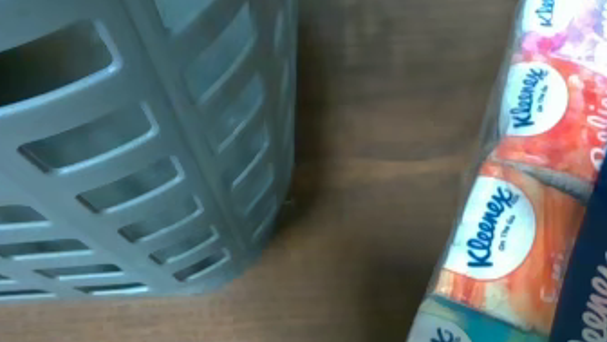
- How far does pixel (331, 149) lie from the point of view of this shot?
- ~27.9 centimeters
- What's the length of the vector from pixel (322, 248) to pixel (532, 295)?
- ~10.3 centimeters
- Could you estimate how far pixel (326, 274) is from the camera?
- ~24.9 centimeters
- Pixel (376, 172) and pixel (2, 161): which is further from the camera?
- Pixel (376, 172)
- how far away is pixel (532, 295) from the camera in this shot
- ~17.4 centimeters
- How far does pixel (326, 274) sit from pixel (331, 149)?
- ~6.2 centimeters
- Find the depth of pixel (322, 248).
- ~25.5 centimeters
